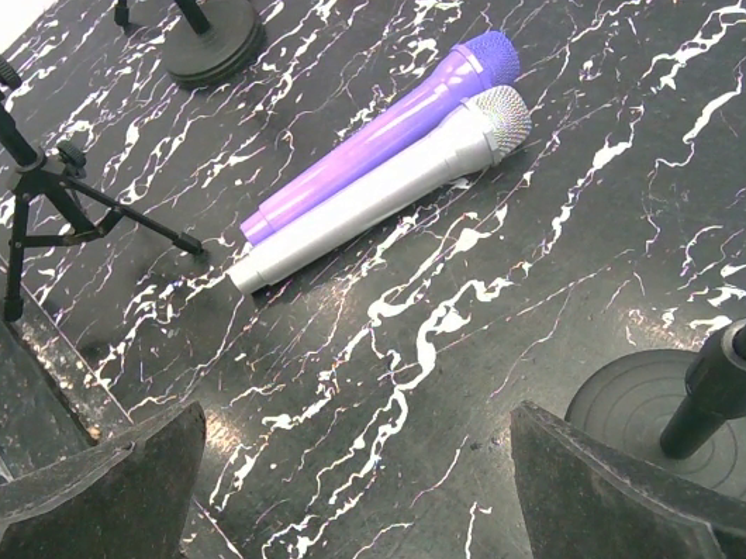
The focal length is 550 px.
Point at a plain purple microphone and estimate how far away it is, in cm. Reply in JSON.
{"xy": [479, 65], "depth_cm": 38.0}
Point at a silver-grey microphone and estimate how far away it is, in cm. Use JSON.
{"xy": [491, 121], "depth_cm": 35.8}
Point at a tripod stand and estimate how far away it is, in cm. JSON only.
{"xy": [44, 175], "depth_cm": 36.7}
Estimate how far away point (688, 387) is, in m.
0.196
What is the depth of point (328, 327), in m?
0.388
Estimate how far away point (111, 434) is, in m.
0.417
